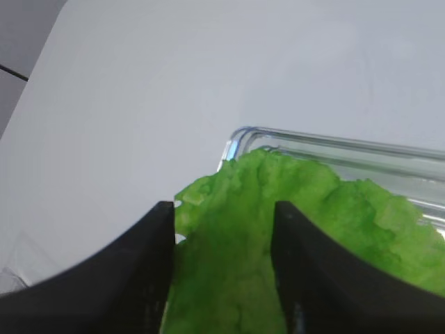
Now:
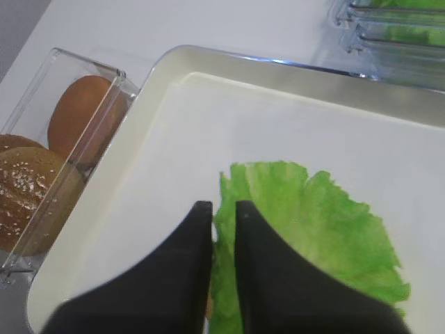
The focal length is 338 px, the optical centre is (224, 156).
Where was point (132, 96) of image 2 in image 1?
out of view
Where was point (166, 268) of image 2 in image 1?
on the gripper
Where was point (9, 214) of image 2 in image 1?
out of view
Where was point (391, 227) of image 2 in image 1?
out of view
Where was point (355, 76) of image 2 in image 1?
out of view
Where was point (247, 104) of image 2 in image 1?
out of view
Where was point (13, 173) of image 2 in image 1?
out of view
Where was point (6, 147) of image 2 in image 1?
out of view
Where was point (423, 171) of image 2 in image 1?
out of view
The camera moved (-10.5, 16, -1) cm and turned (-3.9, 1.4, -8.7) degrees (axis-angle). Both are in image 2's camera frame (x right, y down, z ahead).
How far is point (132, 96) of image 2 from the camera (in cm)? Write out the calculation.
Same point in image 1: out of view, so can't triangulate
Estimated depth ≈ 30.2 cm
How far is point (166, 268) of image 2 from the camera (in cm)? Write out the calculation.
Same point in image 1: it moves with the camera, so can't triangulate
Estimated depth ≈ 7.3 cm
